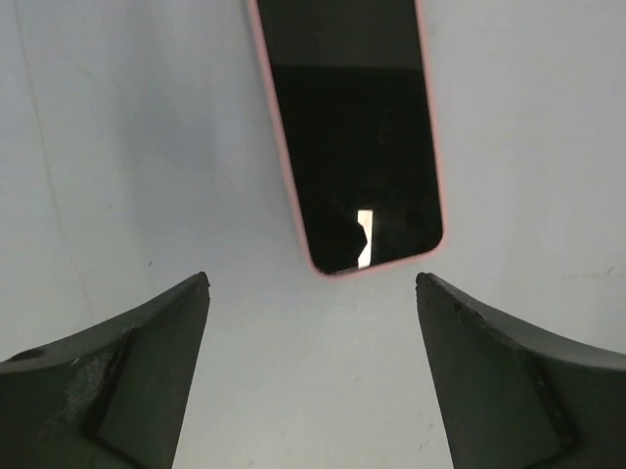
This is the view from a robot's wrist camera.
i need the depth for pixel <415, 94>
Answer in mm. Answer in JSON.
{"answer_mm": 182}
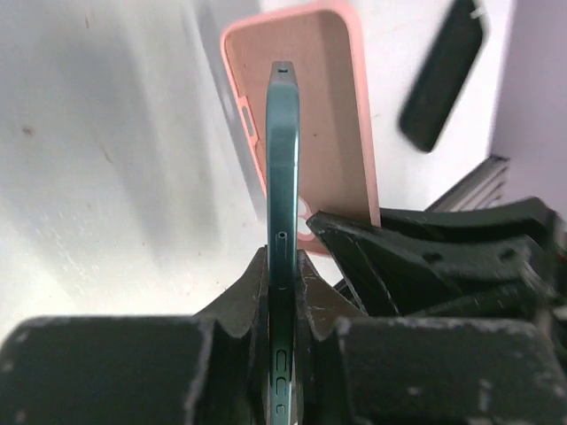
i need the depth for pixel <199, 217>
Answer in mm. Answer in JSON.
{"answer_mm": 235}
